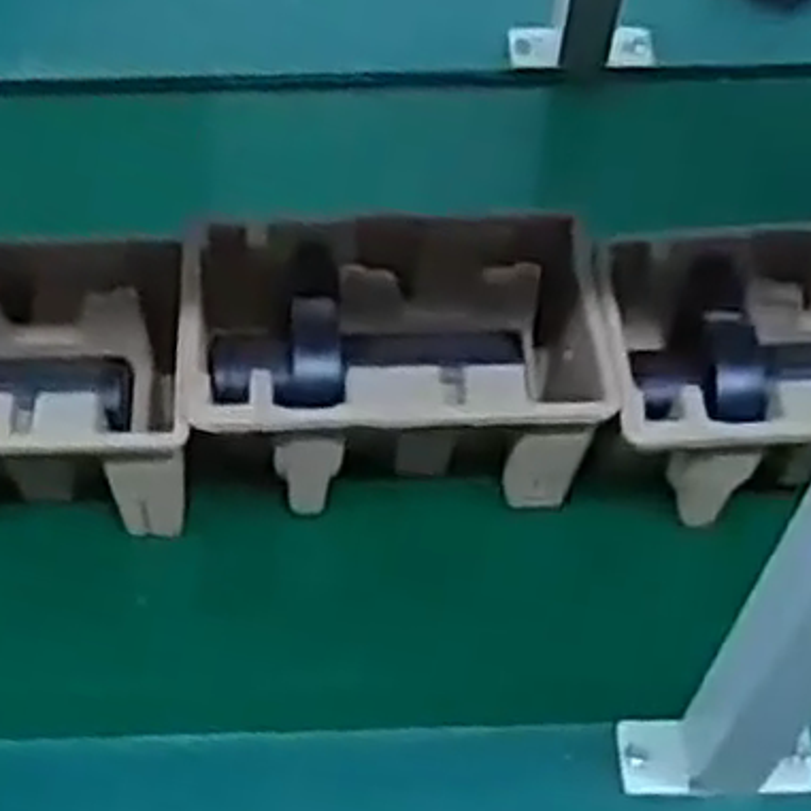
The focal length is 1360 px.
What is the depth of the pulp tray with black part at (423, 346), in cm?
76.5
